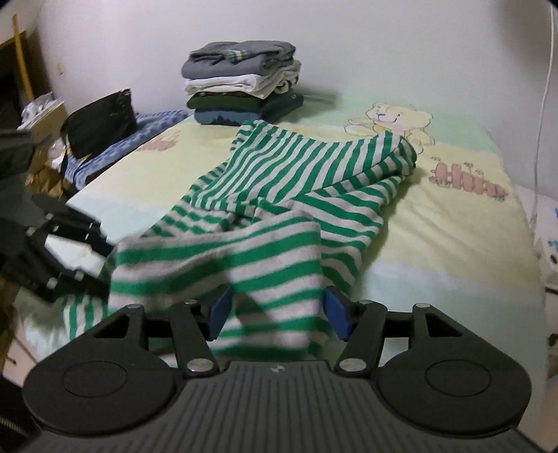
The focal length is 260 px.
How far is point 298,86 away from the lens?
0.646 meters

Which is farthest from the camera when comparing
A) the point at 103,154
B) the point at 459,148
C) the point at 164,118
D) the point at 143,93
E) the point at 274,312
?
the point at 143,93

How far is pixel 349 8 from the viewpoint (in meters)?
0.438

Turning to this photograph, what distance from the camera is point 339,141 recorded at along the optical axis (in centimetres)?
41.3

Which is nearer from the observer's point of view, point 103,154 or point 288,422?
point 288,422

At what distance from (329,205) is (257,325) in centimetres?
14.6

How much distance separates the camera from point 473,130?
1.372 feet

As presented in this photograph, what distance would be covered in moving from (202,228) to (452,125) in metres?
0.537

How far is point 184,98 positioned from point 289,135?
687 millimetres

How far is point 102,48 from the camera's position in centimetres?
80.6

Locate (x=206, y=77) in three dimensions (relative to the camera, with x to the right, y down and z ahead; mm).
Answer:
(-148, -306, 455)

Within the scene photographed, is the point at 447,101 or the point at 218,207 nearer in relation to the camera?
the point at 218,207

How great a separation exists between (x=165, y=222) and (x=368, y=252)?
0.224 m

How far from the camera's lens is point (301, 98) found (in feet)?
1.911

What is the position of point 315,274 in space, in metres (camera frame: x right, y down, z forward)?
(0.020, 0.026, 0.142)

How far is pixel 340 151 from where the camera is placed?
300 mm

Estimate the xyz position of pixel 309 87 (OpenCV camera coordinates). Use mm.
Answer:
(84, -382, 635)

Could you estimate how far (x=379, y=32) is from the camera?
45.3cm

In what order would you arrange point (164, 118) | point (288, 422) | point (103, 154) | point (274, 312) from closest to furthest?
point (288, 422) < point (274, 312) < point (103, 154) < point (164, 118)

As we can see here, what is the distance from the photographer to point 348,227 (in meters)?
0.225

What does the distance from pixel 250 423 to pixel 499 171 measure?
466 mm

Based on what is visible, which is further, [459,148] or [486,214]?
[459,148]

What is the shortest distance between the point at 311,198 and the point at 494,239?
8.27 inches
